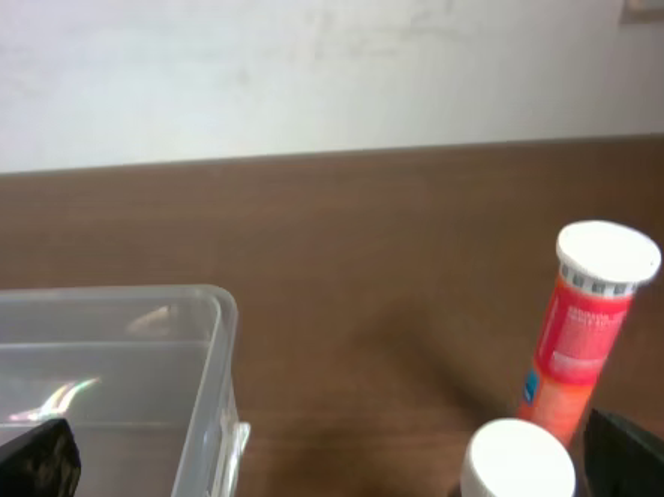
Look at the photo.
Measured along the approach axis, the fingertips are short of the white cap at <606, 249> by 4 inches.
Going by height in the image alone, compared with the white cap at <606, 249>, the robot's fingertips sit lower.
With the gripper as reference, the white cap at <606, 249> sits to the right.
